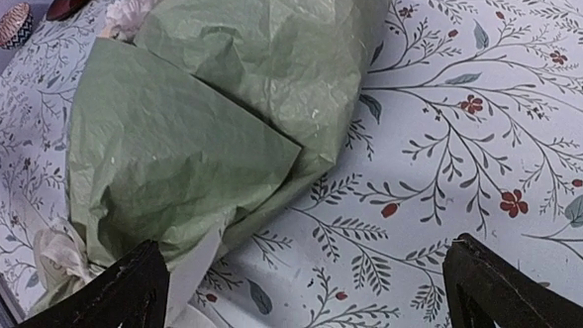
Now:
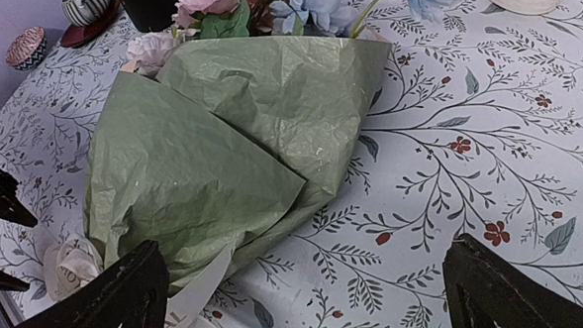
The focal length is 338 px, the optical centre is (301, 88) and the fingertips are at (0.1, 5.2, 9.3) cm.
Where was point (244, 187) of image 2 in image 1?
[232, 158]
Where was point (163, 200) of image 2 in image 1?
[143, 177]
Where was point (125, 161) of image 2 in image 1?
[101, 135]
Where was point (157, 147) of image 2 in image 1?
[134, 117]
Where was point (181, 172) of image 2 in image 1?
[160, 145]
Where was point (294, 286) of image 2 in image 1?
[293, 266]
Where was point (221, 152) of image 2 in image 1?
[204, 119]
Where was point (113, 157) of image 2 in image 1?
[89, 131]
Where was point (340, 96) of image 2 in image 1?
[338, 50]
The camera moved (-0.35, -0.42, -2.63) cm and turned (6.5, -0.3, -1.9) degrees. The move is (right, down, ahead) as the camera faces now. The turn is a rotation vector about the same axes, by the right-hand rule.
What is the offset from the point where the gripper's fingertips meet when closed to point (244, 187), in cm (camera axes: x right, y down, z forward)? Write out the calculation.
Same point in image 1: (232, 158)
Lens distortion: small
Corrected for the turn = (232, 158) rotated by (-6.5, 0.3, 1.9) degrees = (229, 197)
Disparity in x = 229 - 244 = -15 px
Pixels from centre = 229 - 301 = -72 px
Depth = (focal length * move right - pixels from centre * move ahead) / disparity = (338 * (-0.35) - (-72) * (-2.63)) / (-15) = (-118.3 - 189.36) / (-15) = -307.66 / (-15) = 20.5 cm
Right of the camera: about -3.6 cm
Down from the camera: about 6.3 cm
Offset = (right, down, depth) - fingertips = (-3.6, 6.3, 20.5) - (0.1, 5.2, 9.3) = (-3.7, 1.1, 11.2) cm
Would closing now pinch that exact spot? no
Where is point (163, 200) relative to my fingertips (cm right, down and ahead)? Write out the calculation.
Same point in image 1: (143, 177)
Lens distortion: too large to triangulate
Depth: about 18.7 cm
Right of the camera: about -8.4 cm
Down from the camera: about 6.9 cm
Offset = (right, down, depth) - fingertips = (-8.4, 6.9, 18.7) - (0.1, 5.2, 9.3) = (-8.5, 1.7, 9.4) cm
Would closing now pinch that exact spot? no
